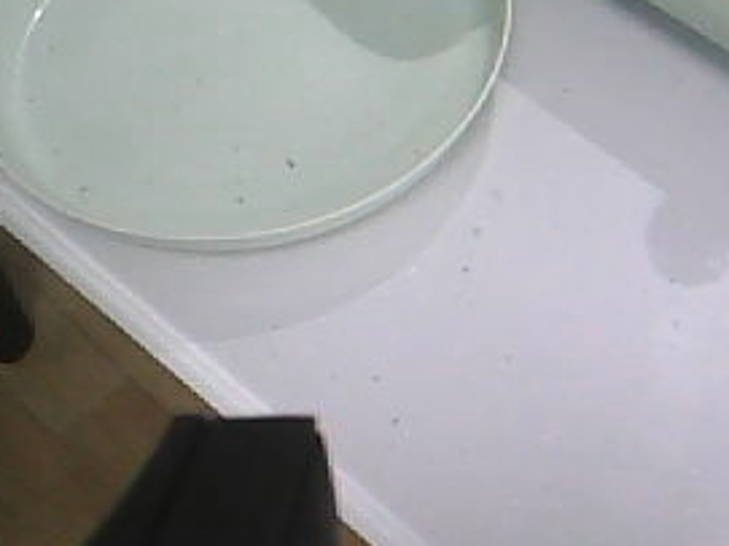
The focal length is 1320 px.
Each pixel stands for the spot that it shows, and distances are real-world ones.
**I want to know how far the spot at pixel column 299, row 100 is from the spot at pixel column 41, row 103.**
about 3.5 in

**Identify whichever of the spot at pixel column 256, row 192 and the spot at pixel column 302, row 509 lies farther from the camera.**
the spot at pixel column 256, row 192

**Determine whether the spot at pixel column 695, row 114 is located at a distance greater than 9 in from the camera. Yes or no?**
yes

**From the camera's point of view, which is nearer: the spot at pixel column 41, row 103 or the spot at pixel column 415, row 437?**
the spot at pixel column 415, row 437

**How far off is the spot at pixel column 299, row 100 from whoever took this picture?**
about 18.1 in

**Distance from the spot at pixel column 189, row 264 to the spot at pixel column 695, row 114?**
about 6.9 in

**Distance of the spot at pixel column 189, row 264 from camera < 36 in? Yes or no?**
yes

